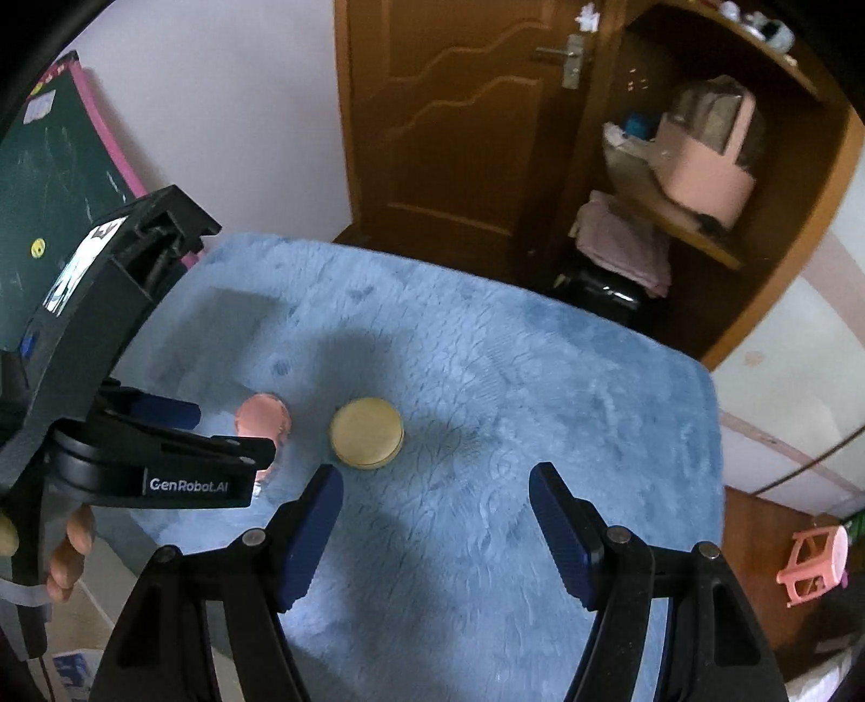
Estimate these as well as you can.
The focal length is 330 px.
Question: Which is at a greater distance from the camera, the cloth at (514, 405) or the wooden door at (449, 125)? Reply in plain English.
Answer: Of the cloth at (514, 405) and the wooden door at (449, 125), the camera is farther from the wooden door.

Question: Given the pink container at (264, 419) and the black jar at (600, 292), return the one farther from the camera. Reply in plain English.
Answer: When the pink container at (264, 419) and the black jar at (600, 292) are compared by camera distance, the farther is the black jar.

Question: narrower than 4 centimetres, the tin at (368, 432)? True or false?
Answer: false

